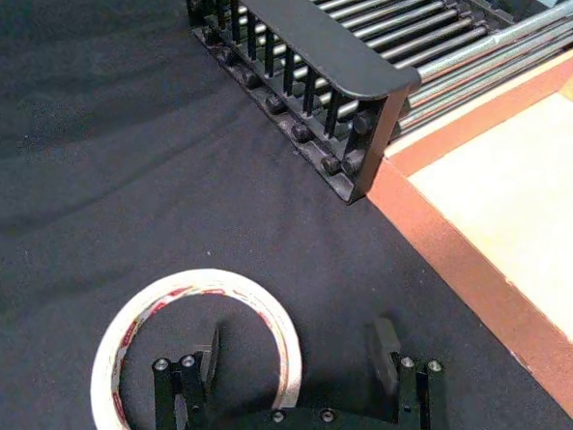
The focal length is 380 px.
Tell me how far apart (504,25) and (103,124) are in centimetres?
33.0

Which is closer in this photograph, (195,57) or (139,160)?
(139,160)

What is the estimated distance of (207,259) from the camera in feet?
0.680

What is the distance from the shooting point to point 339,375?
17.7cm

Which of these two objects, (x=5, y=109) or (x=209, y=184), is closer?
(x=209, y=184)

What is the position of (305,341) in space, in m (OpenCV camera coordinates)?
(0.009, 0.062, 0.185)

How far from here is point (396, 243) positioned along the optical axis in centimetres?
21.7

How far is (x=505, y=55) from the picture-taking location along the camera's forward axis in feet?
0.731

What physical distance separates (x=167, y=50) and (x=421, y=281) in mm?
262

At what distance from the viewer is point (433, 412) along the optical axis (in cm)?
14.0

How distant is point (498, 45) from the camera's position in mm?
205

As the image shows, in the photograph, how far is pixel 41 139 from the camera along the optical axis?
9.91 inches

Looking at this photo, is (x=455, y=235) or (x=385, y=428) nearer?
(x=385, y=428)

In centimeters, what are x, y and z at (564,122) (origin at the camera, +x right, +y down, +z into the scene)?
(20.1, -6.7, 27.5)

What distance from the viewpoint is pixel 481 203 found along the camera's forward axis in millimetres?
233

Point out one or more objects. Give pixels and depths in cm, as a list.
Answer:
- black cloth [85, 124]: 26.1 cm

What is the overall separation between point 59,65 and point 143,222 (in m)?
0.174

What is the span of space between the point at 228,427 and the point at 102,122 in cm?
22.6
